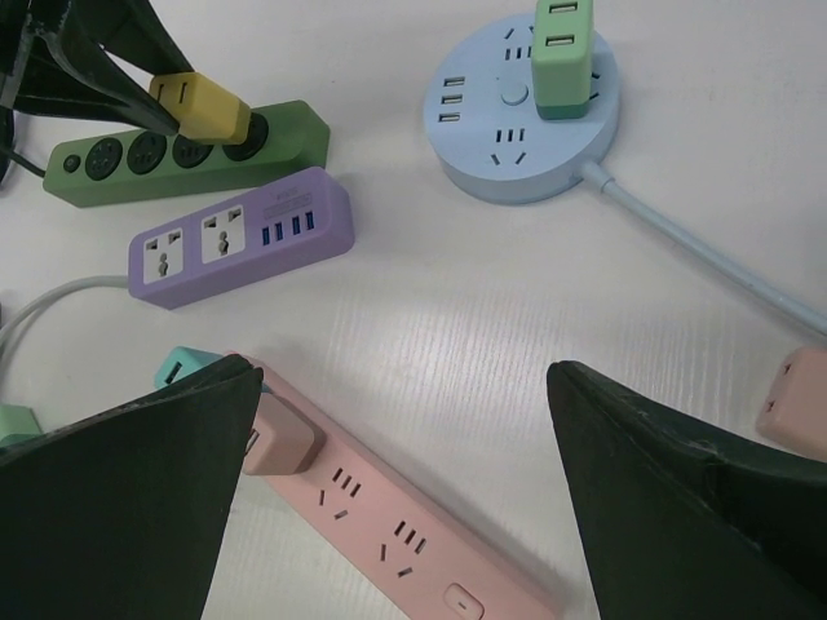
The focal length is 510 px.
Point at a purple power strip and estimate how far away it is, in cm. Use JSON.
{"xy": [288, 225], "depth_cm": 30.9}
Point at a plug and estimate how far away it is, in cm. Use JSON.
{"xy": [213, 116], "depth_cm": 29.0}
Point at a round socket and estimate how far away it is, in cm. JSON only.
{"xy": [105, 155], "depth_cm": 38.8}
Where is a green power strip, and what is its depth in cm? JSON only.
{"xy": [131, 167], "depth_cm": 37.4}
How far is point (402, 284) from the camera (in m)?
0.305
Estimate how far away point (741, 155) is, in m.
0.258
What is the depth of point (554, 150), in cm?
26.3
